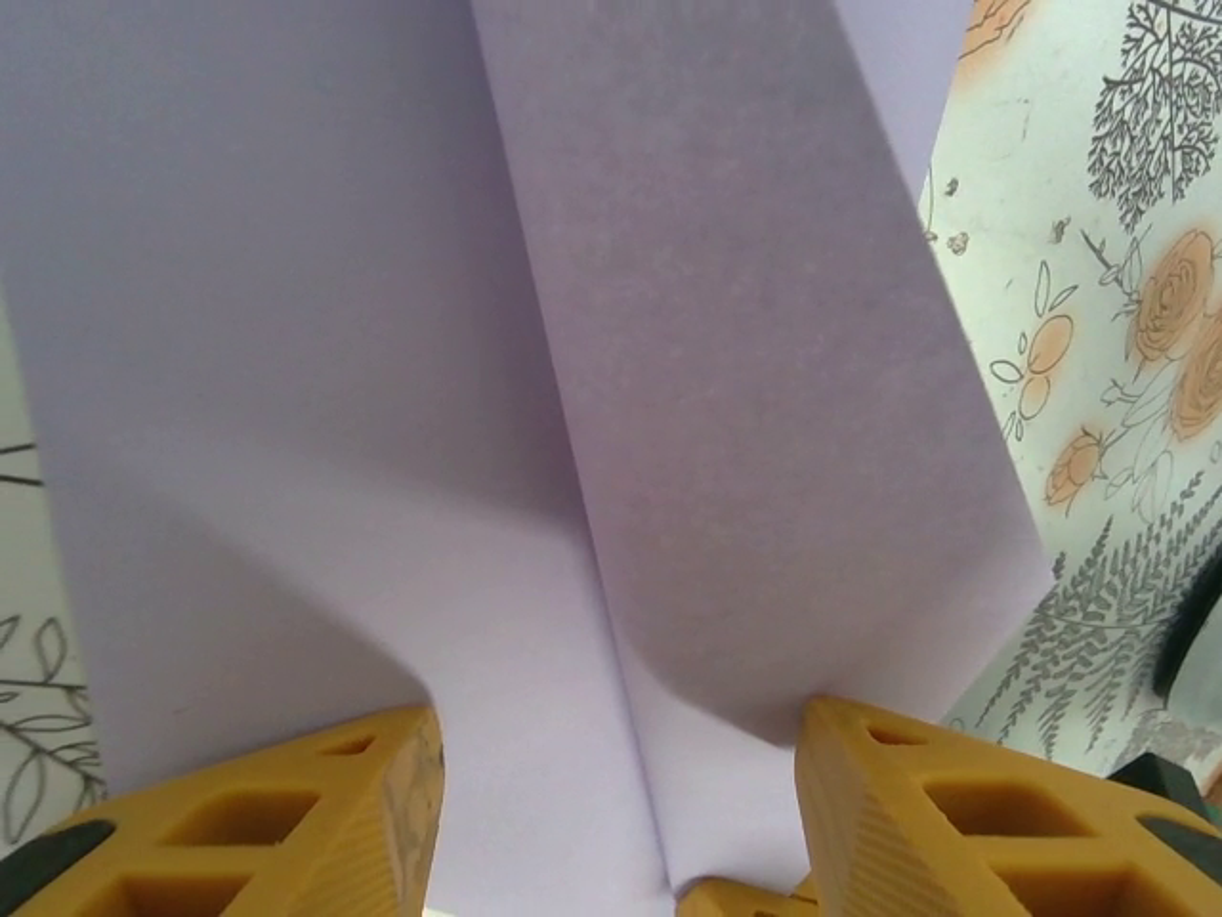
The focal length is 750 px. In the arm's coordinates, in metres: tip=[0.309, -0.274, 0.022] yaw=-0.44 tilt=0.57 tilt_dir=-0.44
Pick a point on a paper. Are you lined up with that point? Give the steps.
Paper: pixel (747, 381)
Going straight down, the gripper lands at: (570, 682)
Gap right in the picture: about 0.015 m
Gap up in the picture: about 0.045 m
Picture right, in the arm's axes = (cos(yaw), sin(yaw)) = (cos(-0.44), sin(-0.44)) = (0.905, -0.426)
Picture up, in the arm's axes = (-sin(yaw), cos(yaw)) = (0.426, 0.905)
Move = gap right * picture right + gap up * picture up = 0.015 * (0.905, -0.426) + 0.045 * (0.426, 0.905) = (0.033, 0.034) m
Goal = tip + move = (0.309, -0.274) + (0.033, 0.034) = (0.342, -0.240) m
Distance to move = sqrt(0.033^2 + 0.034^2) = 0.047 m
Lined up (within 0.02 m)? 0.047 >= 0.02, so no
